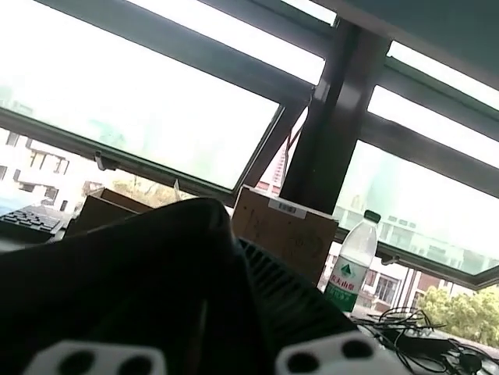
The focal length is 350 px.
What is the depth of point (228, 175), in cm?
112.6
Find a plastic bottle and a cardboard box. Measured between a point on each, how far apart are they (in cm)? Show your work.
Plastic bottle: at (351, 262), depth ≈ 68.9 cm
Cardboard box: at (284, 235), depth ≈ 66.1 cm
Offset across the image ≈ 14.2 cm
Depth offset = 68.9 - 66.1 = 2.8 cm
Distance = √(offset across the image² + depth offset²) = √(14.2² + 2.8²) = 14.5 cm
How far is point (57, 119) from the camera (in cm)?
100.5
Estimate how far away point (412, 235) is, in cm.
123.3
